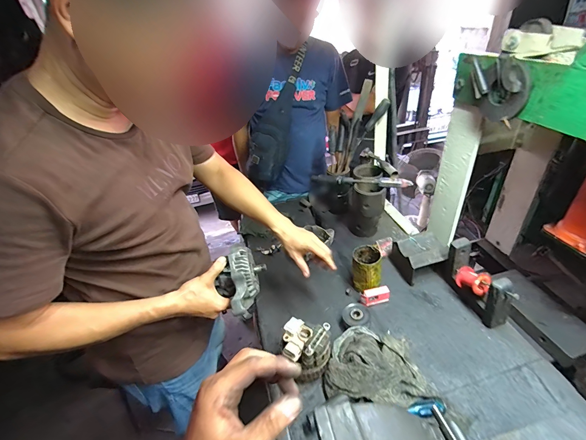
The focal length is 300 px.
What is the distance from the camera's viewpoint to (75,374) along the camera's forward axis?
1.658 meters

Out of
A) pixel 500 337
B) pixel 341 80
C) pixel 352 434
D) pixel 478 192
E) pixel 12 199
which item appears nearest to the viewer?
pixel 352 434

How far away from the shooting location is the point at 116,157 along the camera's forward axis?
0.487 m

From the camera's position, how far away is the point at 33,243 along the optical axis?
40.6cm

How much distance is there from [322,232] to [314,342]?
45.0 cm

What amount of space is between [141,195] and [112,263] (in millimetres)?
133

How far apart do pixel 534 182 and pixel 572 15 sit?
158.2cm

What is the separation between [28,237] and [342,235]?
84.4 cm

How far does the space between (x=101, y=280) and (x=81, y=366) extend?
5.142 ft

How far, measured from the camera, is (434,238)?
861 mm

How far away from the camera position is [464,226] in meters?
2.318

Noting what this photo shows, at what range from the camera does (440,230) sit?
109.6cm

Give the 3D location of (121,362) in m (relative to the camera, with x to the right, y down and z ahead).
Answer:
(-0.368, 0.306, 0.646)

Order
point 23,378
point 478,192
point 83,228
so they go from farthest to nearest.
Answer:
point 478,192, point 23,378, point 83,228

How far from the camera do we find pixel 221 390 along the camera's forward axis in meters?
0.273

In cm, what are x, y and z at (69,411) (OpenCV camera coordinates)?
(-116.6, 99.8, 156.6)

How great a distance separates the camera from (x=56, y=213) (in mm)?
409

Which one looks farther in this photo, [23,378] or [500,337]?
[23,378]

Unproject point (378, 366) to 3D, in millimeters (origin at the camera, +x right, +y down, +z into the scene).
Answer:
(171, 294, 604)

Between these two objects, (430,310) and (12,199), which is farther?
(430,310)

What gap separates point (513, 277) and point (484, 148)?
1.508ft

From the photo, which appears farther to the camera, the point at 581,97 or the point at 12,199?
the point at 581,97

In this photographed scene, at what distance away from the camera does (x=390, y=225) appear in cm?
105.4
